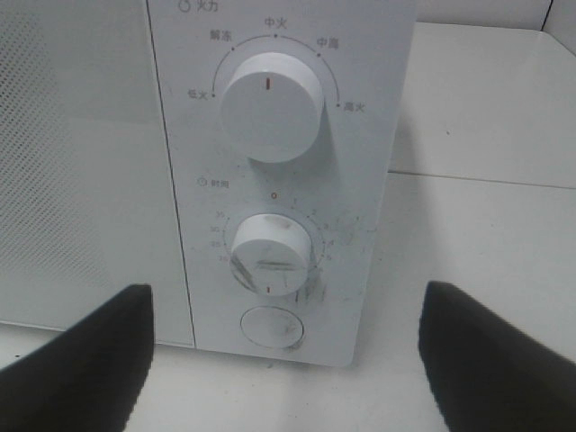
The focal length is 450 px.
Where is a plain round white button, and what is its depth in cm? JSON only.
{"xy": [272, 327], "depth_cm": 24.9}
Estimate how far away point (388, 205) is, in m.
0.43
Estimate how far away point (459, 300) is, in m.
0.10
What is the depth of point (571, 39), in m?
0.81
